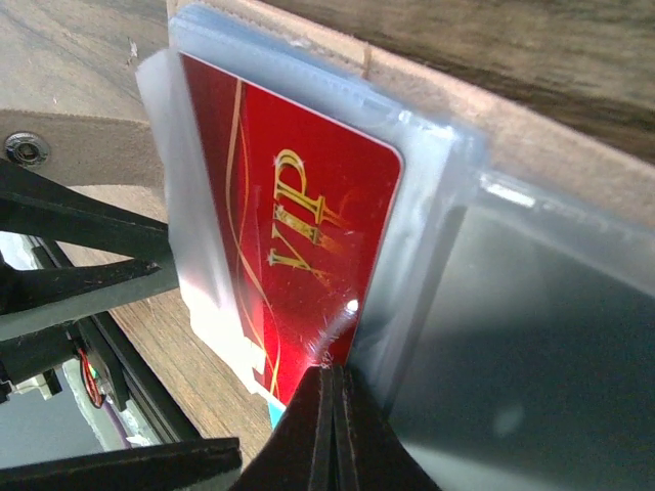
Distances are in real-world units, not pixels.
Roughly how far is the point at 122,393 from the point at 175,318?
207mm

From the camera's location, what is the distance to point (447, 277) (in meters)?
0.063

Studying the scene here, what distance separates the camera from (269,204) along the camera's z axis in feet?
0.277

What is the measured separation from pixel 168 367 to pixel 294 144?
190 millimetres

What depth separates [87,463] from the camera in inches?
2.49

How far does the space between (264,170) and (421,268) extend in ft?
0.123

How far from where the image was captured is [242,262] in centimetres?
10.2

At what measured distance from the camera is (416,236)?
0.209ft

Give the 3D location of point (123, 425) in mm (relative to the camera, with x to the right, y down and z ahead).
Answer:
(-206, 183, 403)

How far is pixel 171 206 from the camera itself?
4.66 inches

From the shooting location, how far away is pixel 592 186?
4.7cm

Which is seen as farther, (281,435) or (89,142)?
(89,142)

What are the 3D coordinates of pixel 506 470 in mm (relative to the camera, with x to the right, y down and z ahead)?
(32, 39, 69)

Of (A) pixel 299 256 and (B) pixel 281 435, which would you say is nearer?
(B) pixel 281 435

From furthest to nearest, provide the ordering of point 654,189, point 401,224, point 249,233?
1. point 249,233
2. point 401,224
3. point 654,189

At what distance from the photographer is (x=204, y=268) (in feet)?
0.384

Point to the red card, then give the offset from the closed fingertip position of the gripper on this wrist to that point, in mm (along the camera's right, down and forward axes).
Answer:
(297,225), offset (-7, -38, -14)

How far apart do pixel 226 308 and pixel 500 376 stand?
79 millimetres
